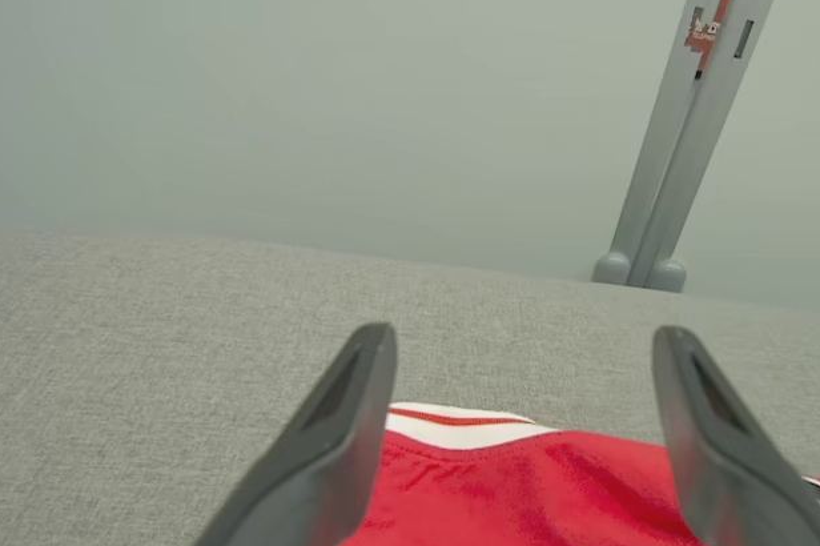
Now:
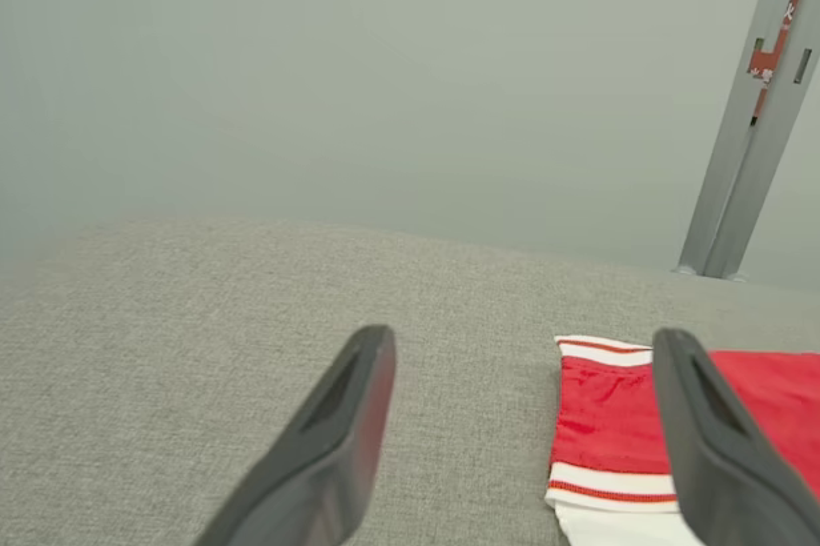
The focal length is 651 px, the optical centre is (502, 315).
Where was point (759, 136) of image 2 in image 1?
[694, 117]
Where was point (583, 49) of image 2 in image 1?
[504, 15]
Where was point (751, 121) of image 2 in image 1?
[688, 100]
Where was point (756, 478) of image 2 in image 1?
on the gripper
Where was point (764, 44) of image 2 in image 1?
[703, 14]
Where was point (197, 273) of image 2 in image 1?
[8, 330]
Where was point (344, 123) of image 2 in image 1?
[229, 95]
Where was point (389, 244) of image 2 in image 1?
[266, 270]
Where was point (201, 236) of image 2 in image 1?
[23, 270]
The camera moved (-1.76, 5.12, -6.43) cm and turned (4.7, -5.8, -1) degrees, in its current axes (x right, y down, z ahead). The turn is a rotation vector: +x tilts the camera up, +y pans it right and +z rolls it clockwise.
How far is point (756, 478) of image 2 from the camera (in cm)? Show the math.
Same point in image 1: it moves with the camera, so can't triangulate
Estimated depth: about 7.6 cm
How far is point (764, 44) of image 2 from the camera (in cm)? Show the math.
Same point in image 1: (703, 14)
Lens distortion: small
Without the rotation = (703, 14) rotated by (-4.7, 5.8, 1) degrees = (774, 71)
Disparity in y = 71 - 44 = 27 px
Pixels from centre = 71 - 315 = -244 px
Depth = (focal length * move down - pixels from centre * move ahead) / disparity = (651 * 5.12 - (-244) * (-6.43)) / 27 = (3333.12 - 1568.92) / 27 = 1764.2 / 27 = 65.3 cm
